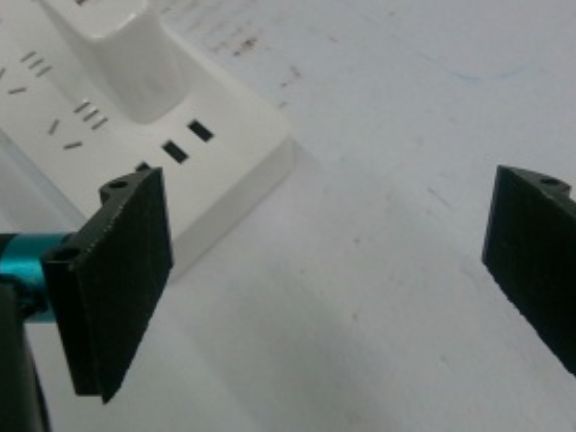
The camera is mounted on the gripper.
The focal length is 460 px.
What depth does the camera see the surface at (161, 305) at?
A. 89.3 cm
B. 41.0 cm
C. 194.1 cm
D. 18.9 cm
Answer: D.
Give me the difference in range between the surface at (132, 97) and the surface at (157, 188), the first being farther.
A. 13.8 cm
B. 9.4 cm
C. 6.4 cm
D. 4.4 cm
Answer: C.
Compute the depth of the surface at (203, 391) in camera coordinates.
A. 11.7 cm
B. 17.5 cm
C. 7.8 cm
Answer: B.
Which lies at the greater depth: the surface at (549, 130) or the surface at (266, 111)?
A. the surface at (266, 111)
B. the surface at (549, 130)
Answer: B.
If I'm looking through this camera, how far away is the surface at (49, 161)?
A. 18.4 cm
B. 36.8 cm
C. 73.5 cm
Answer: A.
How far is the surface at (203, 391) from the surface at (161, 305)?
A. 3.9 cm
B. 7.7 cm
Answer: A.
